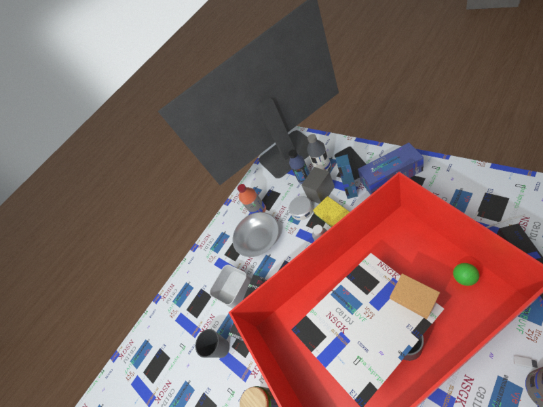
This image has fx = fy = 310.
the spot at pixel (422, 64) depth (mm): 2466
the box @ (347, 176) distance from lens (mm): 963
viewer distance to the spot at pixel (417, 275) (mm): 844
